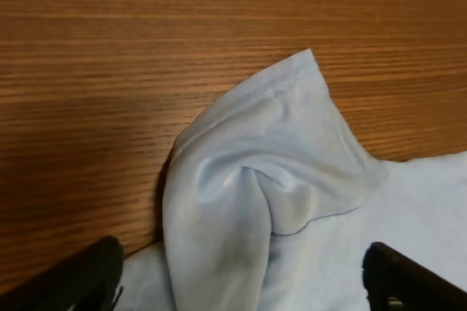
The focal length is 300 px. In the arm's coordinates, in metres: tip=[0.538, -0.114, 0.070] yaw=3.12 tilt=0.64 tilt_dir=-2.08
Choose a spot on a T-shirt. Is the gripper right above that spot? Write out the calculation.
T-shirt: pixel (283, 199)
Where the gripper would land: (200, 221)
Offset right in the image: about 0.053 m
Offset up in the image: about 0.011 m
Image right, in the arm's axes = (cos(yaw), sin(yaw)) = (cos(3.12), sin(3.12)) = (-1.000, 0.022)
Image up, in the arm's axes = (-sin(yaw), cos(yaw)) = (-0.022, -1.000)
Move = offset right * image right + offset up * image up = 0.053 * (-1.000, 0.022) + 0.011 * (-0.022, -1.000) = (-0.053, -0.010) m
Goal = tip + move = (0.538, -0.114) + (-0.053, -0.010) = (0.485, -0.124) m
Distance to move = sqrt((-0.053)^2 + (-0.010)^2) = 0.054 m
Lined up (within 0.02 m)? 0.054 >= 0.02, so no
